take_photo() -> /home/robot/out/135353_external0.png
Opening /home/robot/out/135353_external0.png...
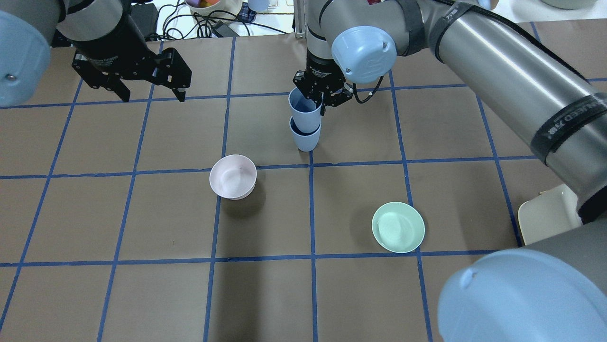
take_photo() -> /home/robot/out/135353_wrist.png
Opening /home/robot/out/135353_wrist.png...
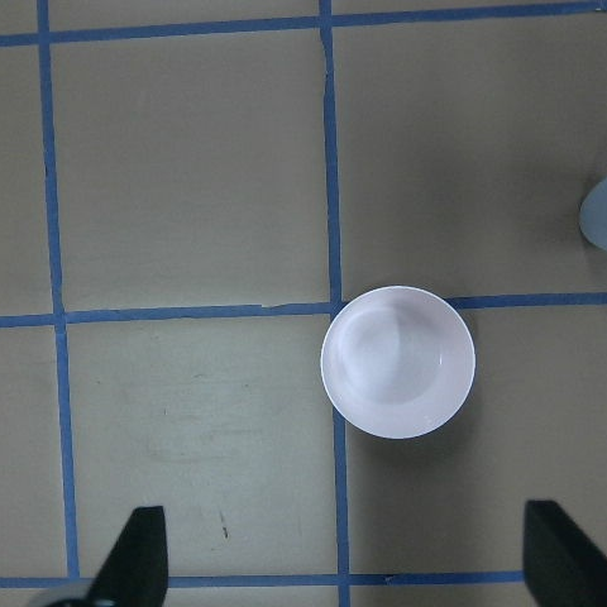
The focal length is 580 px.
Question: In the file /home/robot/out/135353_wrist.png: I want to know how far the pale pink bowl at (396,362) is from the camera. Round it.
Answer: 50 centimeters

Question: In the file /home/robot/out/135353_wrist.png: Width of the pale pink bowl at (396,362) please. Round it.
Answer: 12 centimeters

